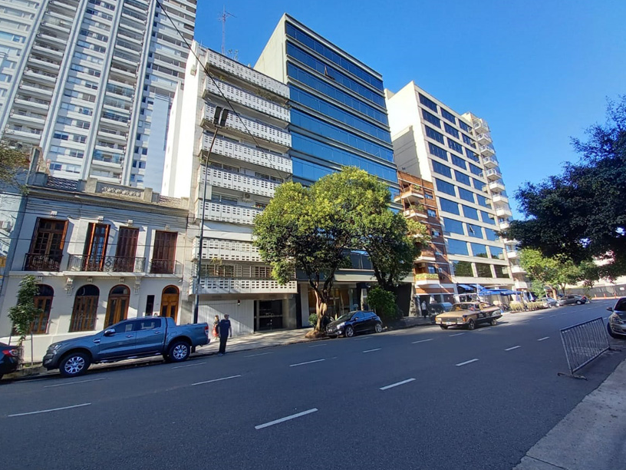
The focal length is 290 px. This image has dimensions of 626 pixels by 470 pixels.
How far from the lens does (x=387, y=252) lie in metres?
19.5

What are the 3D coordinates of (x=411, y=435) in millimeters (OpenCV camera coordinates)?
(1331, 2687, 3834)

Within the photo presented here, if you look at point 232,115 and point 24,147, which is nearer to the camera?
point 24,147

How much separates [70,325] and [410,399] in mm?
17716

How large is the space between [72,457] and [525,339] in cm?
1451

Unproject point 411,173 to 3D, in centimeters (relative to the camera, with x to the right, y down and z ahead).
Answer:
(1435, -885, 4116)

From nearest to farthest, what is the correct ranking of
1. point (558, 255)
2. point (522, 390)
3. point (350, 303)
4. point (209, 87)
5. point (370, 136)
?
point (522, 390), point (558, 255), point (209, 87), point (350, 303), point (370, 136)

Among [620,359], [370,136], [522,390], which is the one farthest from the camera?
[370,136]

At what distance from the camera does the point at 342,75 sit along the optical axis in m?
33.9

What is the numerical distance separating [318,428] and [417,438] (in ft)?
4.43

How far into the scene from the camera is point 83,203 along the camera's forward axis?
16.6m

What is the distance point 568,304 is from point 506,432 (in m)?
51.2

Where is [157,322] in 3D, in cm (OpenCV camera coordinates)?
(-601, 337, 1118)

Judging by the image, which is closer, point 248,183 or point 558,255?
point 558,255

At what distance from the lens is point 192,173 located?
2072cm

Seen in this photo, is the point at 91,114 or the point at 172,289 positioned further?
the point at 91,114

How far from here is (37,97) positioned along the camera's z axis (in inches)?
1594

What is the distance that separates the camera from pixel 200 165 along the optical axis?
20.8 metres

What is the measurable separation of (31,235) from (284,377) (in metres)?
16.5

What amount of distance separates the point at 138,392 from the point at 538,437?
7494 millimetres

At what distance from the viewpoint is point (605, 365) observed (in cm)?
731

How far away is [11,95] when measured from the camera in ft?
126

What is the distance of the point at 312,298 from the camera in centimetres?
2495
